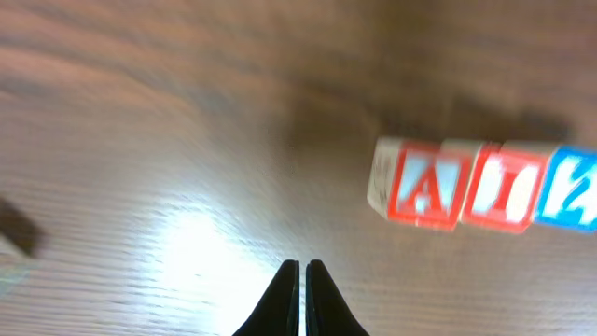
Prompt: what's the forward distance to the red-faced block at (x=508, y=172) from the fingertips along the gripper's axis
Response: About 3.1 cm

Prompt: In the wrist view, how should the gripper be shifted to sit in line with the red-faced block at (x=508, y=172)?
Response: Right: 8.0 cm, up: 2.1 cm

